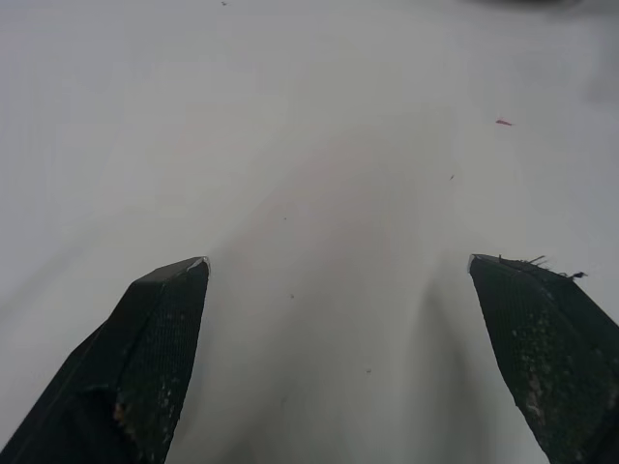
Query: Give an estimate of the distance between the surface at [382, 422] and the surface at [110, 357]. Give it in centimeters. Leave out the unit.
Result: 7.2
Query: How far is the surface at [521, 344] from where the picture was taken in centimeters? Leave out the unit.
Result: 7.7
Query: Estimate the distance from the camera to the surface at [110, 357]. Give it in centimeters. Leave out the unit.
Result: 6.2
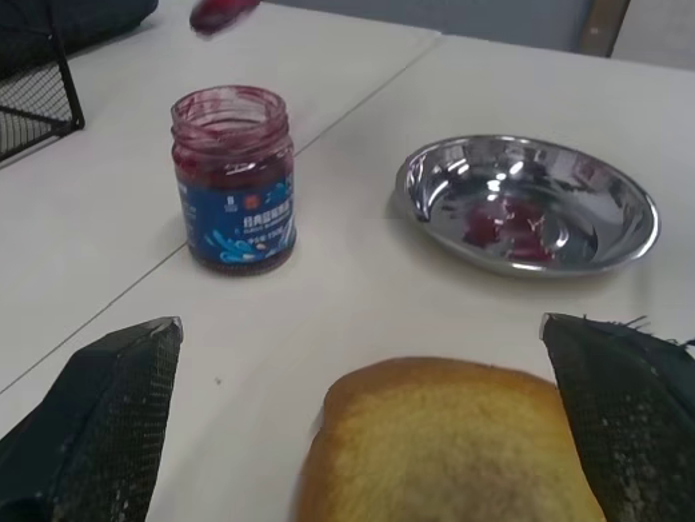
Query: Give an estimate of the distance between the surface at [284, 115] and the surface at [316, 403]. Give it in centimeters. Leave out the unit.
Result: 13.1
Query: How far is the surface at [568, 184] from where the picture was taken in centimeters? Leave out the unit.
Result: 33.1
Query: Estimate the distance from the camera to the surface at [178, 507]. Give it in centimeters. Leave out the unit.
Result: 17.4
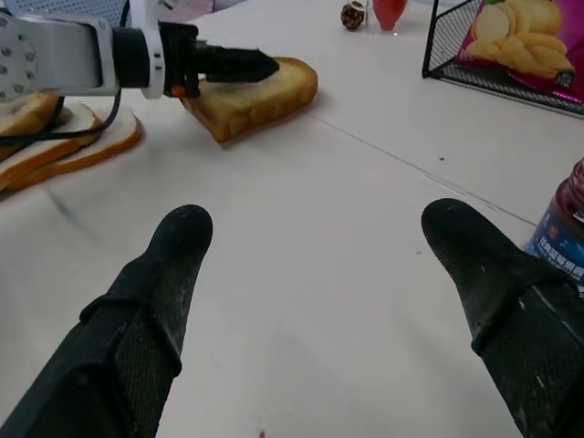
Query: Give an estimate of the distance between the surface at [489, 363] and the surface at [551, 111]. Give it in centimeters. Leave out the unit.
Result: 38.3
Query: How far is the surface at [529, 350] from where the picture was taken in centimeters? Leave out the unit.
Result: 6.7
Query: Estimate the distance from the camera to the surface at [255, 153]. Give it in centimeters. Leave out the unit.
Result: 35.4
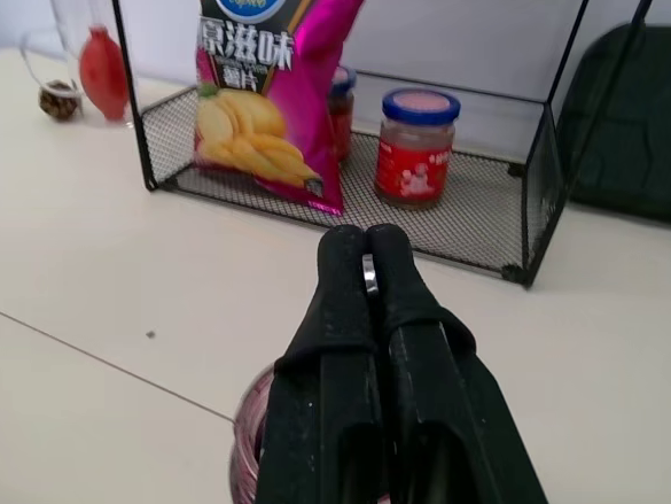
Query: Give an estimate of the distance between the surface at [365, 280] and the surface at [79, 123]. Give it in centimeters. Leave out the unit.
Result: 51.1
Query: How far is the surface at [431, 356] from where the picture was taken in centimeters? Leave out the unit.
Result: 6.4
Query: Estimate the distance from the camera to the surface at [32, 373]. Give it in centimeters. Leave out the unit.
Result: 22.3
